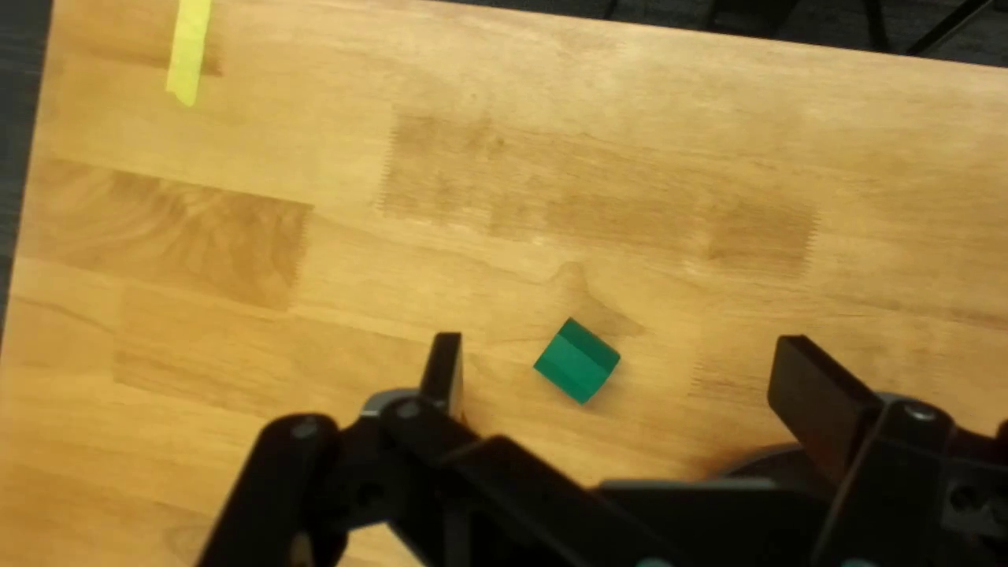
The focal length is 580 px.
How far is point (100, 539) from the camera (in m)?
0.426
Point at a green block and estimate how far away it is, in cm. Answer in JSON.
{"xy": [576, 361], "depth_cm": 33.1}
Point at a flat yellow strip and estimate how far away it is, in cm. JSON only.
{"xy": [188, 51], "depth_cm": 41.0}
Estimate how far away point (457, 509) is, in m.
0.095
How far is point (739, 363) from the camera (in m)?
0.353
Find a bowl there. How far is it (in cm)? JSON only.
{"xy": [759, 464], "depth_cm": 34.2}
